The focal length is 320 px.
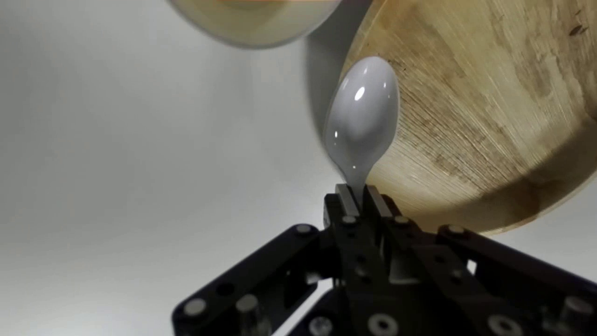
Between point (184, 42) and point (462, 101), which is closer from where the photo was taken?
point (184, 42)

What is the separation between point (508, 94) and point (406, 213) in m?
0.125

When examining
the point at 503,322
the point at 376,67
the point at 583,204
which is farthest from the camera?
the point at 583,204

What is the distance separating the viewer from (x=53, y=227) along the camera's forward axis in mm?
239

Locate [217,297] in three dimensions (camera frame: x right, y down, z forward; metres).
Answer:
(-0.021, 0.035, 0.086)

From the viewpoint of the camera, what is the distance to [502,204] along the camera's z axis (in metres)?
0.289

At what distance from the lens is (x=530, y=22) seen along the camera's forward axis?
8.99 inches

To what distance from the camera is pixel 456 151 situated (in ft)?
0.883

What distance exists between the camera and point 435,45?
22.3 centimetres

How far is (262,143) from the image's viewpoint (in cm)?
23.8

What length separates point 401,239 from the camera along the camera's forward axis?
4.48 inches

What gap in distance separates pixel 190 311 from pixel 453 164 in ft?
0.842

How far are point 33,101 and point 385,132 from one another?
212mm

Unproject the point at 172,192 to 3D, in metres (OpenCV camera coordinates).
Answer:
(-0.093, 0.019, 0.244)

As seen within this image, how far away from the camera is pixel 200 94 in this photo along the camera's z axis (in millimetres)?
212

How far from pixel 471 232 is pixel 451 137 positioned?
163mm

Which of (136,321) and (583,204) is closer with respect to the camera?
(136,321)

